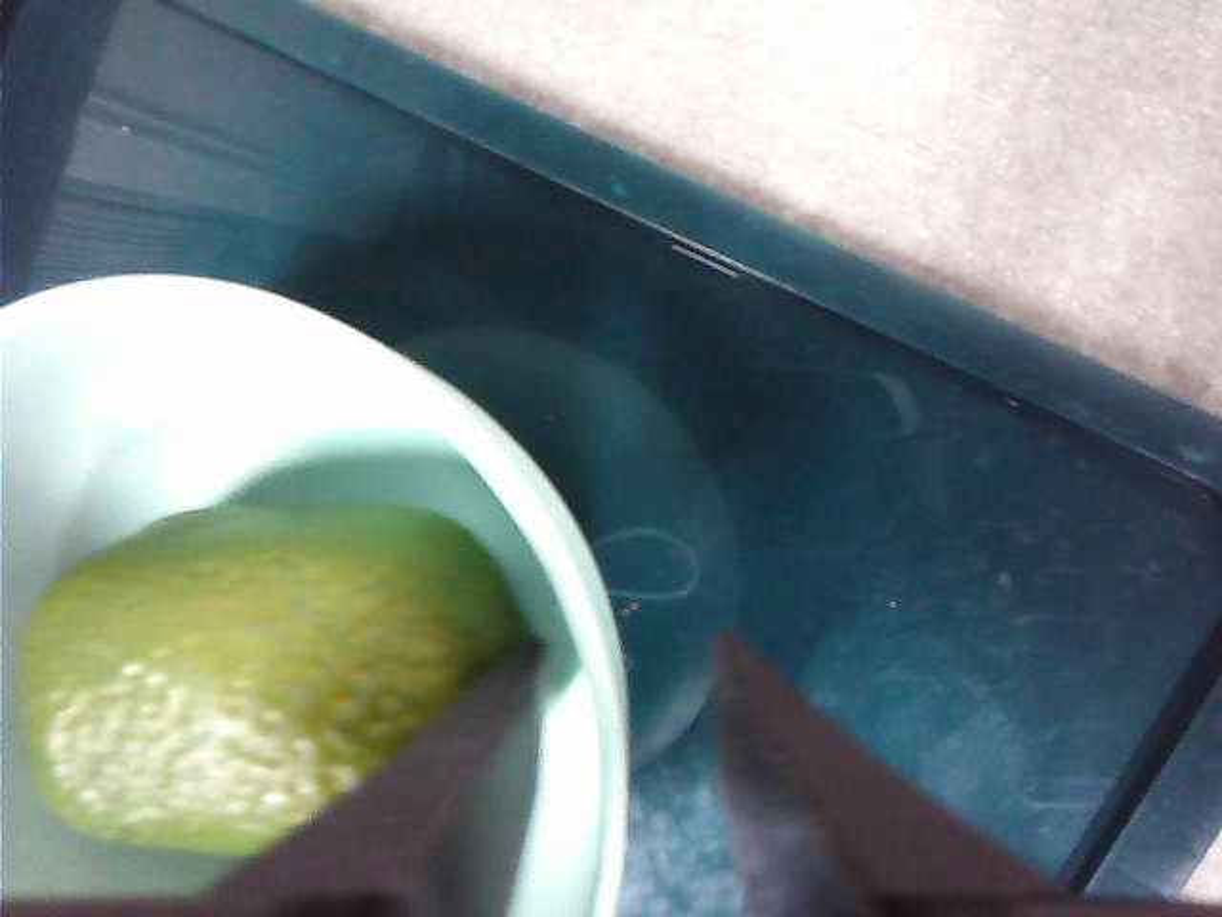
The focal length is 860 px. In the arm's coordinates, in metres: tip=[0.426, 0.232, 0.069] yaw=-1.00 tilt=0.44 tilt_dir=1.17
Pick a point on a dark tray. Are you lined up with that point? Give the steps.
Dark tray: pixel (957, 524)
Where the gripper would land: (633, 662)
Error right in the image ≈ 0.047 m
Error up in the image ≈ 0.020 m
Image right, in the arm's axes = (cos(yaw), sin(yaw)) = (cos(-1.00), sin(-1.00)) = (0.540, -0.841)
Image up, in the arm's axes = (-sin(yaw), cos(yaw)) = (0.841, 0.540)
Move = error right * image right + error up * image up = 0.047 * (0.540, -0.841) + 0.020 * (0.841, 0.540) = (0.042, -0.029) m
Goal = tip + move = (0.426, 0.232) + (0.042, -0.029) = (0.468, 0.203) m
Length of the move = sqrt(0.042^2 + (-0.029)^2) = 0.051 m
Lined up (within 0.02 m)? 0.051 >= 0.02, so no
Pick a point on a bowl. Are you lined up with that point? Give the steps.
Bowl: pixel (163, 396)
Where the gripper would land: (633, 662)
Error right in the image ≈ -0.066 m
Error up in the image ≈ 0.038 m
Image right, in the arm's axes = (cos(yaw), sin(yaw)) = (cos(-1.00), sin(-1.00)) = (0.540, -0.841)
Image up, in the arm's axes = (-sin(yaw), cos(yaw)) = (0.841, 0.540)
Move = error right * image right + error up * image up = -0.066 * (0.540, -0.841) + 0.038 * (0.841, 0.540) = (-0.004, 0.076) m
Goal = tip + move = (0.426, 0.232) + (-0.004, 0.076) = (0.422, 0.308) m
Length of the move = sqrt((-0.004)^2 + 0.076^2) = 0.076 m
Lined up (within 0.02 m)? 0.076 >= 0.02, so no
